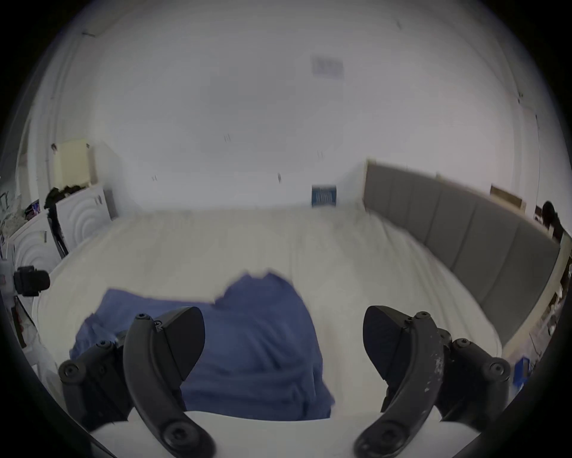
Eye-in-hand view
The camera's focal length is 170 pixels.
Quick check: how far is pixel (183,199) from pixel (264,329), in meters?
1.145 meters.
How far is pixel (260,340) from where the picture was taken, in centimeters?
29.8 centimeters.
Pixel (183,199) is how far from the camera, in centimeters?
109.8 centimeters.
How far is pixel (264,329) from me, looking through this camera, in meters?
0.322 meters.
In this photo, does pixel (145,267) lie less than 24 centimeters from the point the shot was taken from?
No.
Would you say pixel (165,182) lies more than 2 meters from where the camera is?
No.
